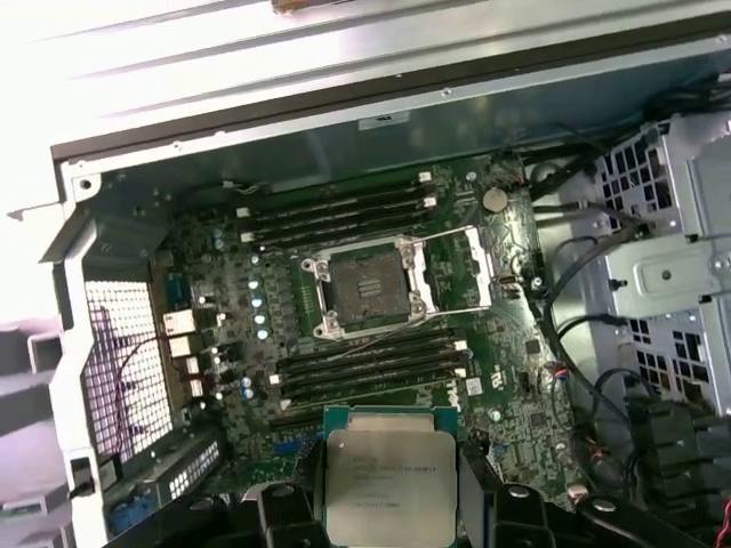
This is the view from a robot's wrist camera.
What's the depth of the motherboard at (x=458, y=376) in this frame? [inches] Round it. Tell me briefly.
About 14 inches.

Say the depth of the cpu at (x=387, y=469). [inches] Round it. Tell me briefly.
6 inches.

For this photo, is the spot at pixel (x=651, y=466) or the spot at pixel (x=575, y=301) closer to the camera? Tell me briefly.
That's the spot at pixel (x=651, y=466).

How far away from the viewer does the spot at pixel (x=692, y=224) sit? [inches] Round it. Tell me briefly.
It's 11 inches away.

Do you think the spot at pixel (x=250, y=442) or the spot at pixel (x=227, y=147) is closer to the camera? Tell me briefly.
Pretty sure it's the spot at pixel (x=227, y=147).

